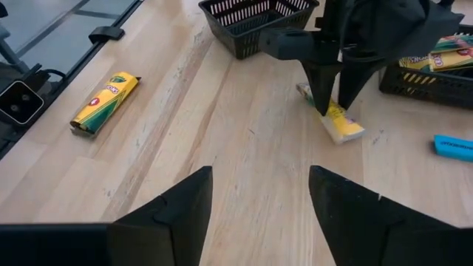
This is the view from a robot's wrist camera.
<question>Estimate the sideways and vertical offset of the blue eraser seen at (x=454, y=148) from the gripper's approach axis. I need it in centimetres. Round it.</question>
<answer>right by 23 and down by 5</answer>
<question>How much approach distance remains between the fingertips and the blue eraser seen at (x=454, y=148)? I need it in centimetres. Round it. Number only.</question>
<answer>15</answer>
